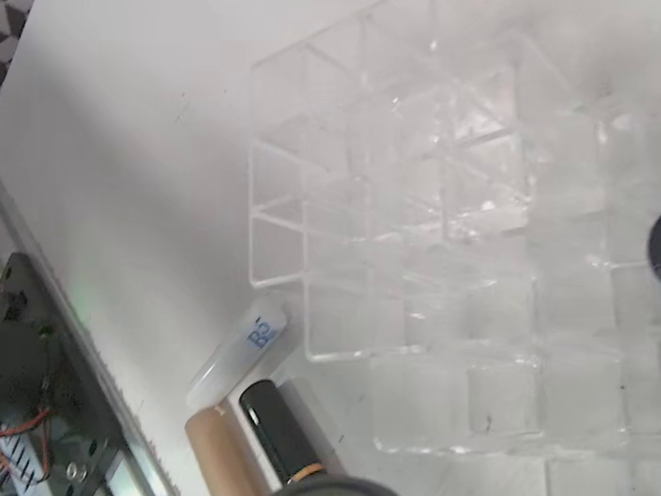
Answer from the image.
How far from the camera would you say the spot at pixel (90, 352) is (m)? About 0.399 m.
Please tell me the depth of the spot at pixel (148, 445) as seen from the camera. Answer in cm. I'd say 35.2 cm.
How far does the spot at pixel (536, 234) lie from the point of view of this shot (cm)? Roughly 23.7 cm from the viewpoint.
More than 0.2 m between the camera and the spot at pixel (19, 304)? yep
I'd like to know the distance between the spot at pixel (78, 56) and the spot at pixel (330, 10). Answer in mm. I get 239 mm.
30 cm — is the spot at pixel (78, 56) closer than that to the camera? nope
